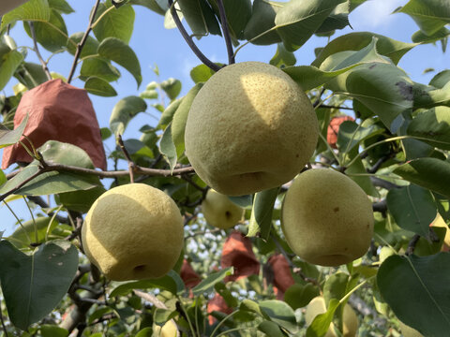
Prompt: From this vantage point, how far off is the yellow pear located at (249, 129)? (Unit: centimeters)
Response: 45.4 cm, roughly.

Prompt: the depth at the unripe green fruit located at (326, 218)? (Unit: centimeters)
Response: 55.3 cm from the camera.

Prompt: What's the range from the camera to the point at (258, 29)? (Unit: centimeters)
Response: Close to 58.6 cm.

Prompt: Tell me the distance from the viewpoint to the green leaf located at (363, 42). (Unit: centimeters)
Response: The green leaf located at (363, 42) sits about 60.2 cm away.

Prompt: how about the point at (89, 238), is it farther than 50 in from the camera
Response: No.

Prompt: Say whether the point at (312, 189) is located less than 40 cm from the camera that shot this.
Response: No.

